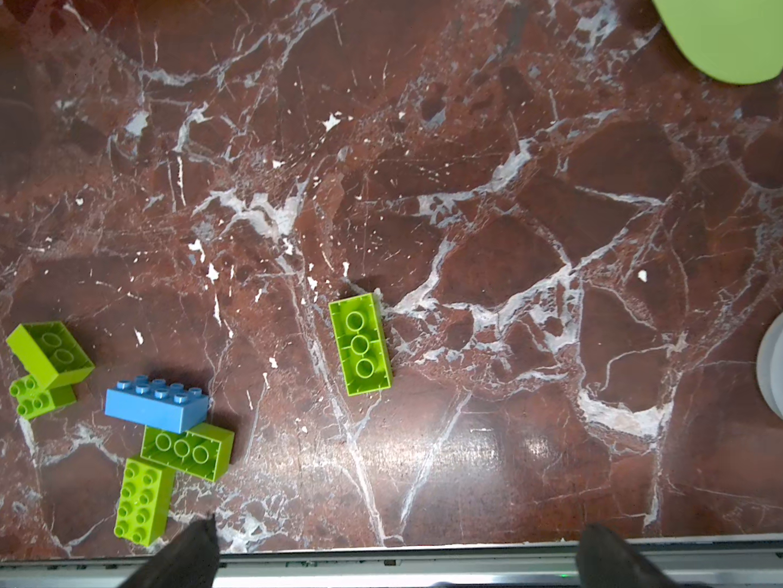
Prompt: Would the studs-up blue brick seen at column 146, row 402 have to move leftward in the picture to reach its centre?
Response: no

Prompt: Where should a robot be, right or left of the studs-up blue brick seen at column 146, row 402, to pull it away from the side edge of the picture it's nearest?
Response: right

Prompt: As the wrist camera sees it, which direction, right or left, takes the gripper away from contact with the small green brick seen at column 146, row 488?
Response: right

